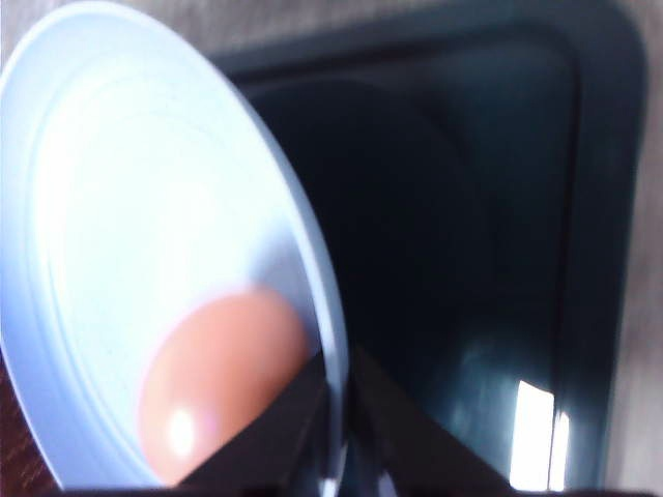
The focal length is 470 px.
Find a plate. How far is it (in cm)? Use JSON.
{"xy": [155, 201], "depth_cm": 16.4}
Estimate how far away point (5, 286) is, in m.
0.205
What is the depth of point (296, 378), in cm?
10.3
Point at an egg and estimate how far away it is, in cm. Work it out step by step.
Location: (231, 356)
Edges: (139, 435), (292, 308)
Apparent size = √((292 - 139)² + (435 - 308)²) = 199 px
Real size ≈ 5.5 cm
Distance = focal length × real size / apparent size = 470 × 5.5 / 199 = 13.0 cm
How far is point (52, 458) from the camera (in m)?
0.196
